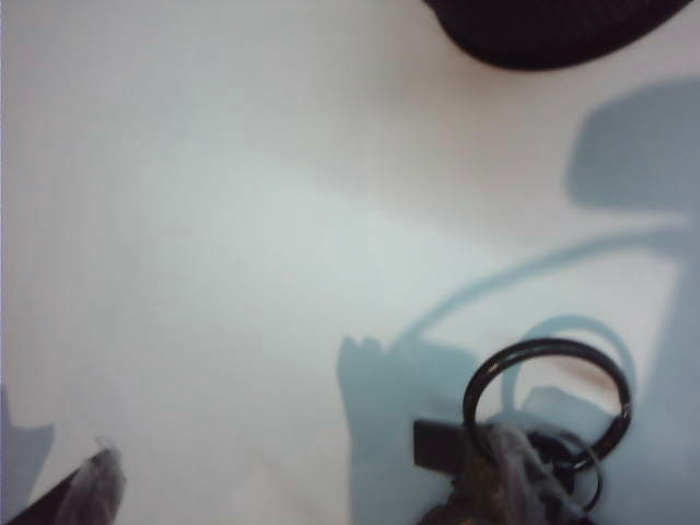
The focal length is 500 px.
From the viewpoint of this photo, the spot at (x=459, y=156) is 5.7 in away.
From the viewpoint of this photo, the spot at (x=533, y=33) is 4.9 in away.
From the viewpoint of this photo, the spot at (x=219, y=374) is 8.2 in away.
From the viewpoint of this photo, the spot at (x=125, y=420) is 9.9 in away.
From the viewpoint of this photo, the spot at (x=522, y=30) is 4.9 in away.
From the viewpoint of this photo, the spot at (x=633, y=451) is 4.4 in away.
